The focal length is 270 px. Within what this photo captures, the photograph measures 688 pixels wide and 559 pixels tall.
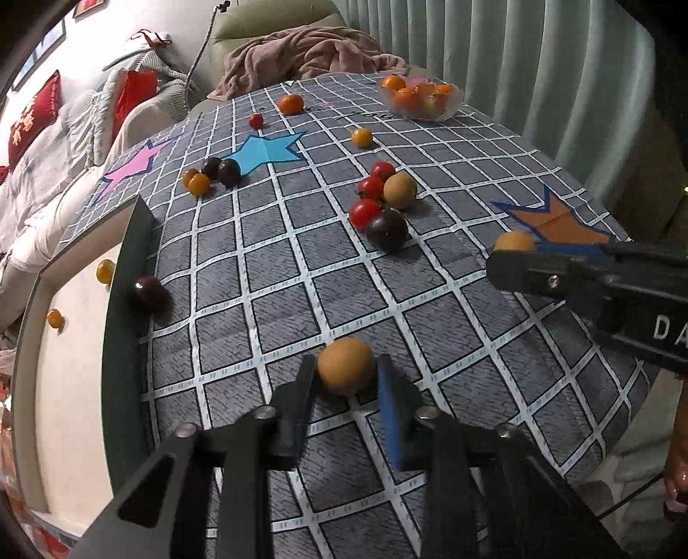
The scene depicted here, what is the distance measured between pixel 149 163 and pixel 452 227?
0.47 metres

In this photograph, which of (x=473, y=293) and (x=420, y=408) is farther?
(x=473, y=293)

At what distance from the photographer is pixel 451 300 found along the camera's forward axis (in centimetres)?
14.4

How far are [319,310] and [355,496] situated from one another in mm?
99

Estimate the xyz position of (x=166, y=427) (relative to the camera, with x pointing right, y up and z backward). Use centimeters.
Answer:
(-10.3, -7.6, -11.1)

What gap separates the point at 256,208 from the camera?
0.20 metres

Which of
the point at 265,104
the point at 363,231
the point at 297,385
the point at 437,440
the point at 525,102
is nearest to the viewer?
the point at 437,440

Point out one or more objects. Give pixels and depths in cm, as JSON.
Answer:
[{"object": "tray", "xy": [129, 275], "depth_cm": 14.9}, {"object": "checked tablecloth", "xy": [266, 275], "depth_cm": 16.4}]

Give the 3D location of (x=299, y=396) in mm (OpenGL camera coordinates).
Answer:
(-17, -37, -89)

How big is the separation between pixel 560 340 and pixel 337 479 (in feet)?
0.48

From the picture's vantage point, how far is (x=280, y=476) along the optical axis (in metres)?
0.10

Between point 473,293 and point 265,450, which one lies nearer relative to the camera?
point 265,450

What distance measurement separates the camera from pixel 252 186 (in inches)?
8.73

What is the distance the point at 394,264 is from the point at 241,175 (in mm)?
187

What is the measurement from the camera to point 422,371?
125 millimetres

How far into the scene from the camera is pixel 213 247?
182 millimetres

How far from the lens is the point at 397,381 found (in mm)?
97

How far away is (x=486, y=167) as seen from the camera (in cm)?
22.7
